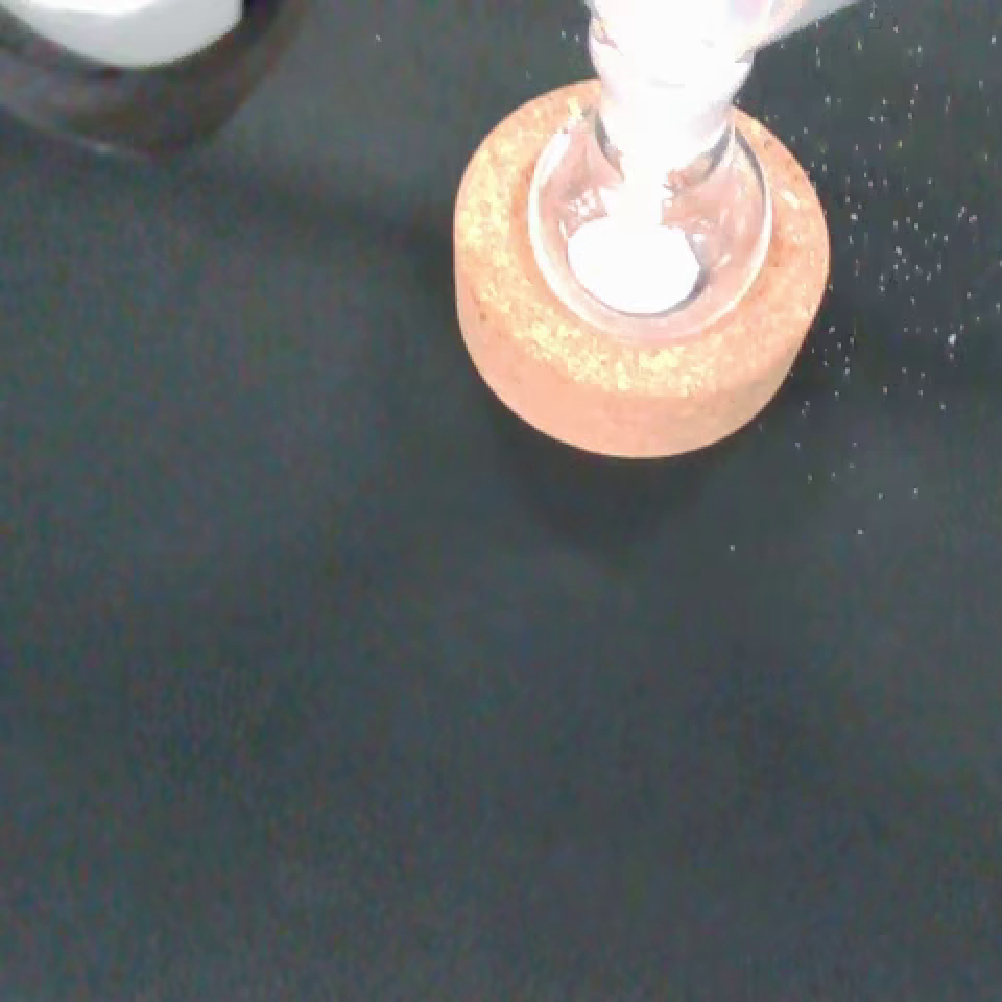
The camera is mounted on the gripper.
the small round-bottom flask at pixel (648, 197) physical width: 4.8 centimeters
